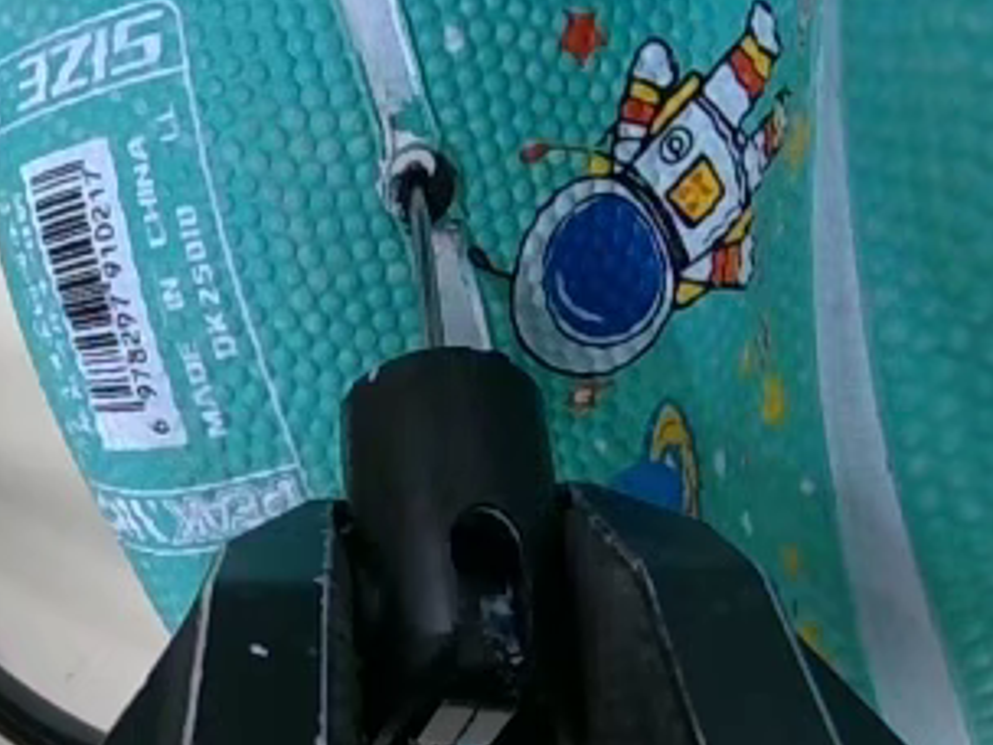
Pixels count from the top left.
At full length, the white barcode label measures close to 1.2 in.
